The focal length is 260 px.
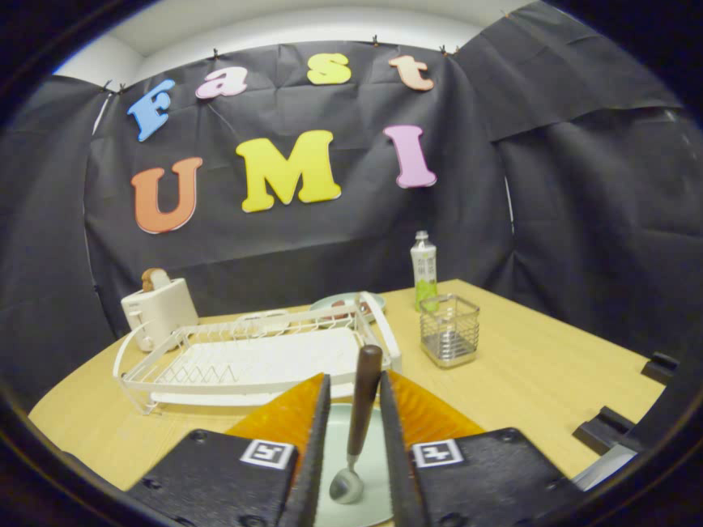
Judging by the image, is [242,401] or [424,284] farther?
[424,284]

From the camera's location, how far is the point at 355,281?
35.47 inches

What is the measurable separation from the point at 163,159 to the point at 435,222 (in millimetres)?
1079

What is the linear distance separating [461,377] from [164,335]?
611 millimetres

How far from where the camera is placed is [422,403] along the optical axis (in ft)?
0.327

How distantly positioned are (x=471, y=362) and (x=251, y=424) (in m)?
0.360

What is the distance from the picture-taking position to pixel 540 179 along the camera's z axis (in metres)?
0.743

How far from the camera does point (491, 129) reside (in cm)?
87.2

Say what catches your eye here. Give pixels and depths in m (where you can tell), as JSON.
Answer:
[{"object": "spoon", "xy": [360, 418]}, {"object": "white wire dish rack", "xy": [253, 359]}, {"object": "small wire basket", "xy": [450, 329]}, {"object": "pale wooden worktop", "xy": [535, 380], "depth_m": 0.251}, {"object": "pale green plate", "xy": [374, 478]}, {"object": "slim bottle", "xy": [423, 269], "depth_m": 0.570}]

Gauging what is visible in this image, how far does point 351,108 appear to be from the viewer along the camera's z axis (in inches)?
32.89

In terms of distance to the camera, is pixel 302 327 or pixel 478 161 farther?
pixel 478 161

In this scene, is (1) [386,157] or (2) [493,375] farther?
(1) [386,157]

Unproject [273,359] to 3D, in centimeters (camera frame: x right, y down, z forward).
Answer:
(-14.1, 19.6, 42.3)

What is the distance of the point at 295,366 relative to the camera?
1.317 ft

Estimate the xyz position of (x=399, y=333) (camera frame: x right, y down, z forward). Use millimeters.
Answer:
(96, 161, 499)

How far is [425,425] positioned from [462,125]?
1197 millimetres

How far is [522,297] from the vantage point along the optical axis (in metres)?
0.926

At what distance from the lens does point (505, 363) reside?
31.4cm
